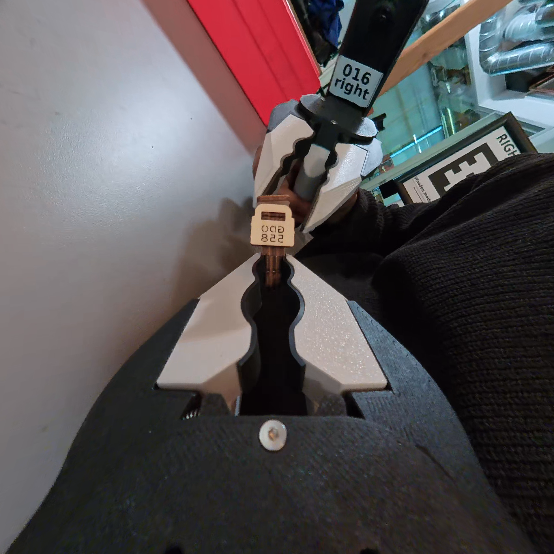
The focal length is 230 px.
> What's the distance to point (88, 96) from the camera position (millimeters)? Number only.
133
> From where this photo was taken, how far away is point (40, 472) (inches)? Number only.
2.8
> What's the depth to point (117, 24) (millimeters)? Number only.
176
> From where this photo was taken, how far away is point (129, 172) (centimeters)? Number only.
13.8
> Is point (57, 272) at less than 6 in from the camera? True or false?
True.
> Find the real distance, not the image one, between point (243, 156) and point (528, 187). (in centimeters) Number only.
29.7
